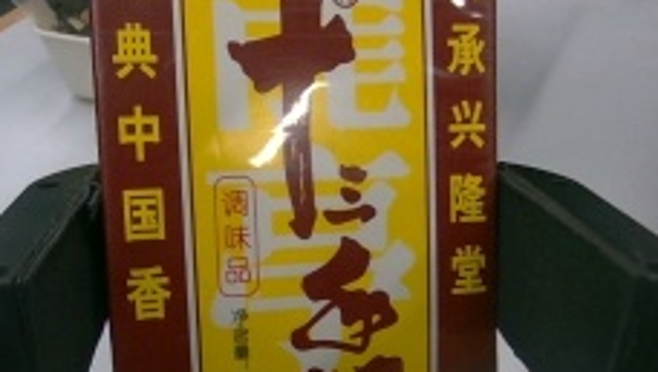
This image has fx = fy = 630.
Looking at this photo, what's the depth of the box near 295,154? Roughly 0.092 m.
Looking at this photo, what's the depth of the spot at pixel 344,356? Roughly 0.087 m.
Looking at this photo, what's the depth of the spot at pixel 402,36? Roughly 0.096 m.
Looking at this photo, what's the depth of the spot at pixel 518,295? Roughly 0.089 m.
